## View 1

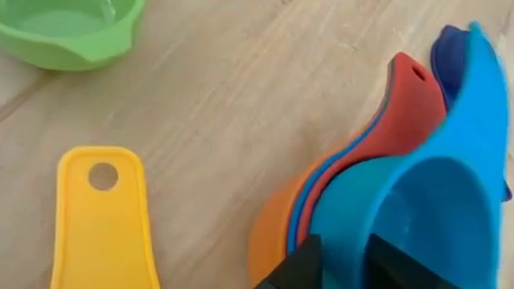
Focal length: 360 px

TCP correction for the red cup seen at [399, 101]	right 2.9 cm; up 3.6 cm
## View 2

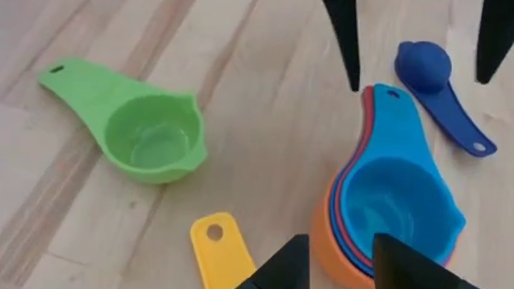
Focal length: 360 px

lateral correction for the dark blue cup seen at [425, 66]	right
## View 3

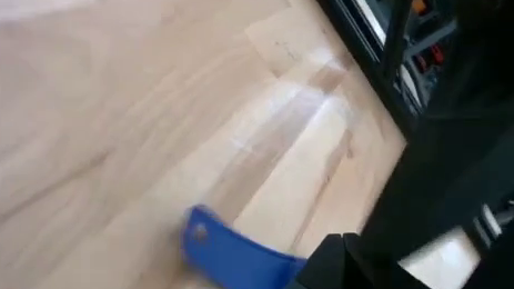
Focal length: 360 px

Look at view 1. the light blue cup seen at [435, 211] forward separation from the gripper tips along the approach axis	3.8 cm
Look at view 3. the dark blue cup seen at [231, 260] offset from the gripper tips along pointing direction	7.0 cm
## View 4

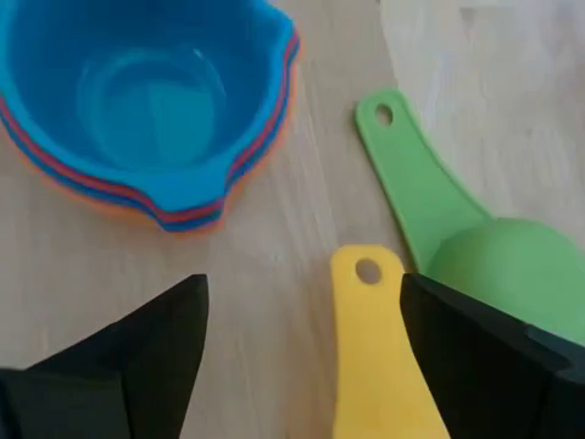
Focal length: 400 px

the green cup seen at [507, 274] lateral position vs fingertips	right 7.6 cm
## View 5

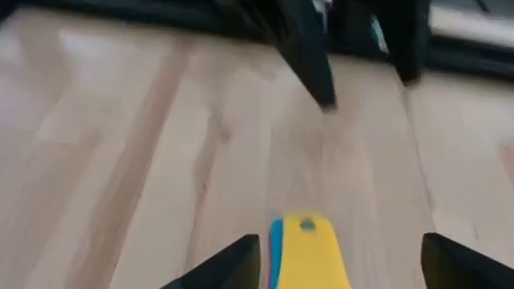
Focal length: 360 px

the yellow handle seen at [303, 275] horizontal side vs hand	left
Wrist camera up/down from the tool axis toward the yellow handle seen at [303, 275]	down
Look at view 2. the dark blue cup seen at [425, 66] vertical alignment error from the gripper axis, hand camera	up 4.4 cm
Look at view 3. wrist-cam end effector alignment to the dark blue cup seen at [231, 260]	left 5.0 cm; down 4.9 cm
